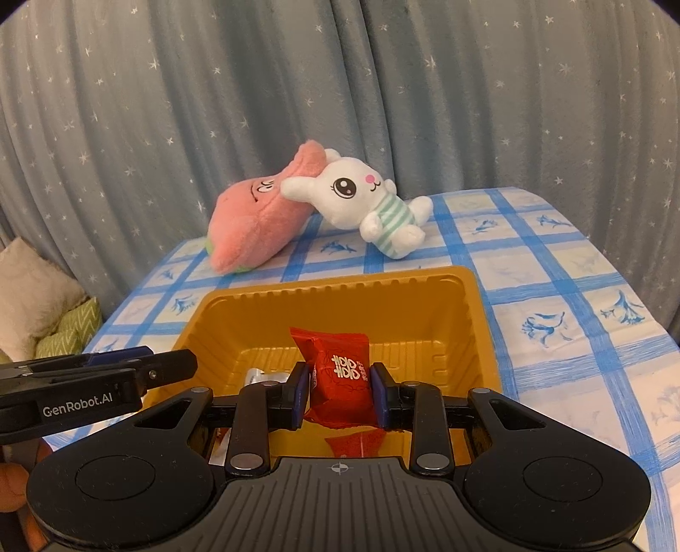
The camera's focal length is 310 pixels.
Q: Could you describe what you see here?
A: A black gripper holds a small red packet above a mustard-yellow tray on a table with a blue and white checked cloth, with a pink plush toy and a white bunny plush behind it and starry grey-blue curtains in the background.
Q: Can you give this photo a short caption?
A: Gripper holding a red packet over a tray
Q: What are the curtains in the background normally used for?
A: Blocking light and giving privacy
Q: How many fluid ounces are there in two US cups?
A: 16 fluid ounces
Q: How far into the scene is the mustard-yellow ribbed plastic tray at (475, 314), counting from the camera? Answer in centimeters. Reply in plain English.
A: Looks like 21.7 cm.
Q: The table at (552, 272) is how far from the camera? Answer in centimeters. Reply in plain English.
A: Its depth is about 32.4 cm.
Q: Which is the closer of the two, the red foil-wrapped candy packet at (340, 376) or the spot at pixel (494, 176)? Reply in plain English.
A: That's the red foil-wrapped candy packet at (340, 376).
